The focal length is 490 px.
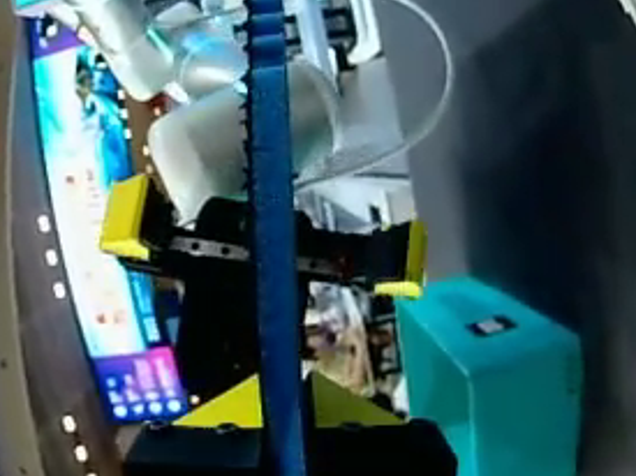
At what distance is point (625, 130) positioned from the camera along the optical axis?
34.4 cm

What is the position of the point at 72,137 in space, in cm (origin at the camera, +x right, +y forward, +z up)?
(-339.1, 607.3, 133.7)

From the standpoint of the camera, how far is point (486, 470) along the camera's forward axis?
48.2 cm

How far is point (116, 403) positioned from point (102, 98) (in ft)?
15.129

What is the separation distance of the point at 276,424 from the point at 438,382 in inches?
31.92

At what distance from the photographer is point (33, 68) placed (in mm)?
5706

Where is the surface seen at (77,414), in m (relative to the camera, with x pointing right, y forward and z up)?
(-3.381, 6.107, -2.623)

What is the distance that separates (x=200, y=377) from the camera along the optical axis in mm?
245

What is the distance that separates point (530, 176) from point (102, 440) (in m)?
7.722

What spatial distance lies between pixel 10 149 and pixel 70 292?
2339 mm

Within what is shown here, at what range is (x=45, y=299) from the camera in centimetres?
586.4

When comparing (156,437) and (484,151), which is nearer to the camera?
(156,437)

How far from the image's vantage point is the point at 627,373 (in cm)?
39.2

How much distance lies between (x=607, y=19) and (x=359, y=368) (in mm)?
3328

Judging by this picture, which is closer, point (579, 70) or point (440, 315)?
point (579, 70)

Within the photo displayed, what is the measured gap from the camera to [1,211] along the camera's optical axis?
4.902 metres

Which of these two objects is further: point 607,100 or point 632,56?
point 607,100

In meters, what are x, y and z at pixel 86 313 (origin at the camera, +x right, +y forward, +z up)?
(-3.354, 6.561, -1.166)

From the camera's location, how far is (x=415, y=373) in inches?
32.53

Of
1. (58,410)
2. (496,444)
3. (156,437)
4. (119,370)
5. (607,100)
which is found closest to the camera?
(156,437)

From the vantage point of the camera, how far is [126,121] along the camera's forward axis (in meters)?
6.228

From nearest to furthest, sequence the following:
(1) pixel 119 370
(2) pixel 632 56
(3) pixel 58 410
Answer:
1. (2) pixel 632 56
2. (3) pixel 58 410
3. (1) pixel 119 370

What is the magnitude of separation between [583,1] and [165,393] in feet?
25.040
